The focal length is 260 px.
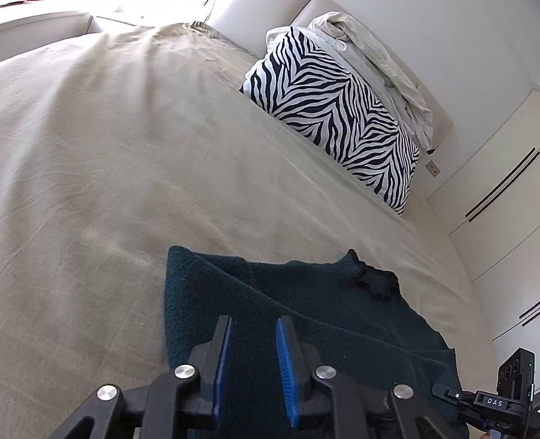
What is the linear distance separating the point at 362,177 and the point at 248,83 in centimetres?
39.7

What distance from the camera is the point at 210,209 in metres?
0.230

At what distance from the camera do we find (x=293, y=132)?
0.576m

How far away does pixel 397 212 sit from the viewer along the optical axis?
752mm

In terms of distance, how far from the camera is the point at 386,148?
700 millimetres

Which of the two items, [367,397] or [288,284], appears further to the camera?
[288,284]

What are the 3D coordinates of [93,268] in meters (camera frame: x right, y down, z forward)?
(-0.105, 0.026, 0.127)

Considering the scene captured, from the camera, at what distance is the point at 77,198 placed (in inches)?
5.80

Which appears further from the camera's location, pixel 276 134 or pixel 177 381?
pixel 276 134

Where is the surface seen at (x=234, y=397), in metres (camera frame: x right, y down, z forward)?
(-0.019, 0.101, 0.123)

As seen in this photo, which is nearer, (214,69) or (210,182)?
(210,182)

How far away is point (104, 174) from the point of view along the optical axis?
0.177m

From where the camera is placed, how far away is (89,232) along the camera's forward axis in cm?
13.9

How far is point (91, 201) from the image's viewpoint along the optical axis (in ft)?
0.508

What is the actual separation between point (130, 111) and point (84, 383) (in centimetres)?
28.2

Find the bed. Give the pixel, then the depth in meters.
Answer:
(62, 172), 0.151 meters

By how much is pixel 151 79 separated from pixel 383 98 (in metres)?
0.737

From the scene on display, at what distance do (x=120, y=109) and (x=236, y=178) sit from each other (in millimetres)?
164
